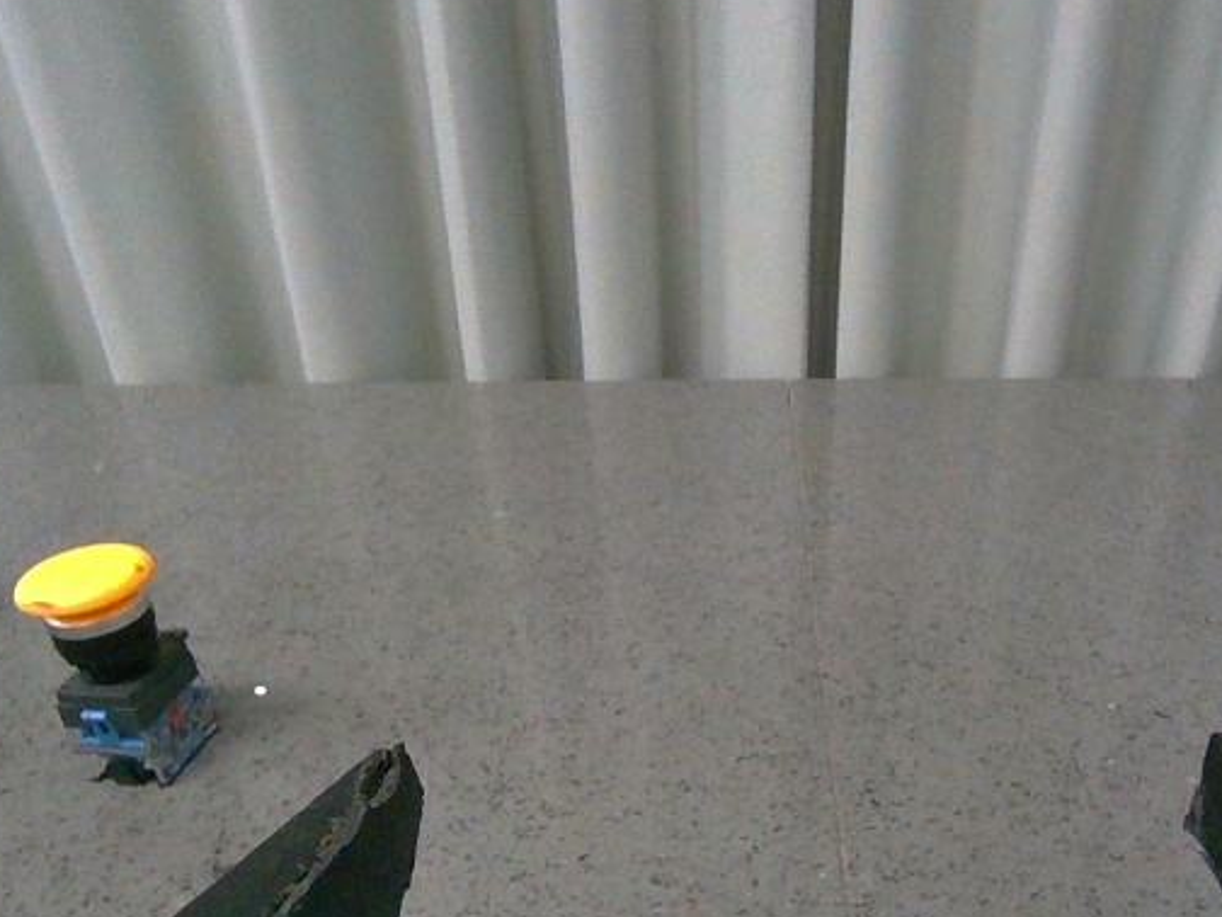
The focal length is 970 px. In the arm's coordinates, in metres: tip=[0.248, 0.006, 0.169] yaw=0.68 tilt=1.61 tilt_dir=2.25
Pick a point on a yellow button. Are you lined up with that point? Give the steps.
Yellow button: at (83, 585)
Going straight down, the gripper lands: below the picture
Gap right in the picture ≈ -0.205 m
Gap up in the picture ≈ 0.180 m
Picture right, in the arm's axes = (cos(yaw), sin(yaw)) = (cos(0.68), sin(0.68)) = (0.778, 0.629)
Picture up, in the arm's axes = (-sin(yaw), cos(yaw)) = (-0.629, 0.778)
Move = gap right · picture right + gap up · picture up = -0.205 · (0.778, 0.629) + 0.180 · (-0.629, 0.778) = (-0.273, 0.011) m
Goal = tip + move = (0.248, 0.006) + (-0.273, 0.011) = (-0.025, 0.017) m
Distance to move = √((-0.273)² + 0.011²) = 0.273 m
Lined up (within 0.02 m)? 0.273 ≥ 0.02, so no
